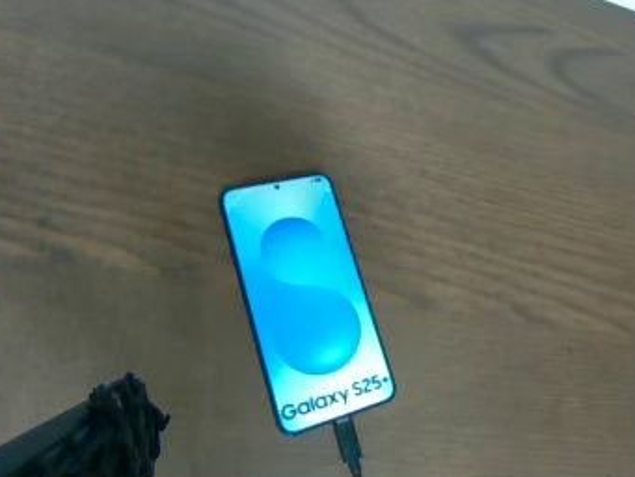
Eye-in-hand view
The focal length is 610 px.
Operator: If I'm looking through this camera, how far away is the spot at [356, 259]? Use centimetres.
Robot: Looks like 41.3 cm.
Operator: Tell me if the spot at [364, 163] is beyond 30 cm from the camera.
Robot: yep
Operator: quick q: the spot at [323, 153] under 20 cm from the cam?
Robot: nope
Operator: Based on this photo, what's the distance between the spot at [17, 263] and the spot at [356, 259]? Use centimetres.
Robot: approx 19.4 cm
Operator: How far from the camera would you say the spot at [485, 399] is? Use centimetres.
Robot: The camera is 39.9 cm from the spot at [485, 399].
Operator: what is distance of the spot at [369, 321] to the camera
Use centimetres.
Robot: Somewhere near 38.9 cm.
